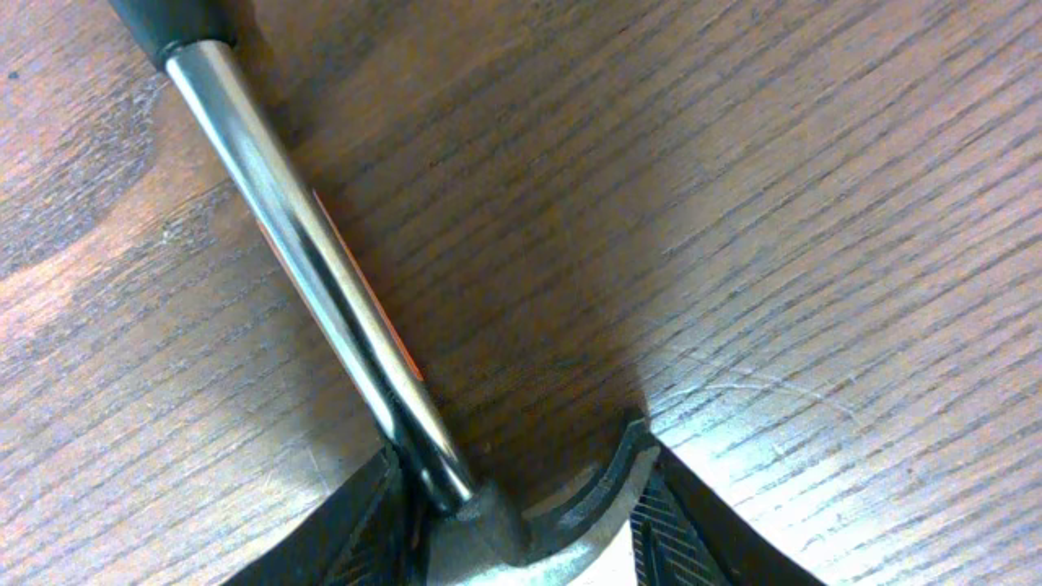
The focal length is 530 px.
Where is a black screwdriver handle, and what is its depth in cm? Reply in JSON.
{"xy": [168, 23], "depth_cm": 7.8}
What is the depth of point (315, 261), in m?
0.084
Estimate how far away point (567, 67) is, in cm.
8.2
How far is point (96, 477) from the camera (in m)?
0.101
